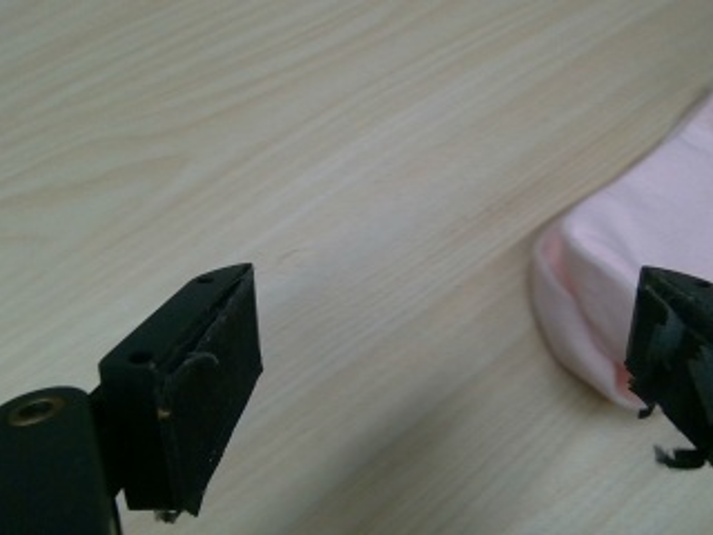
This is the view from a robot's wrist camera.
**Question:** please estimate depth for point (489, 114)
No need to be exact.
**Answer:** 20 centimetres.

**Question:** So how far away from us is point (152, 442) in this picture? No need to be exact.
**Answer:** 7 centimetres.

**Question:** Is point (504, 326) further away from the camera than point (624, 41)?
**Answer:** No.

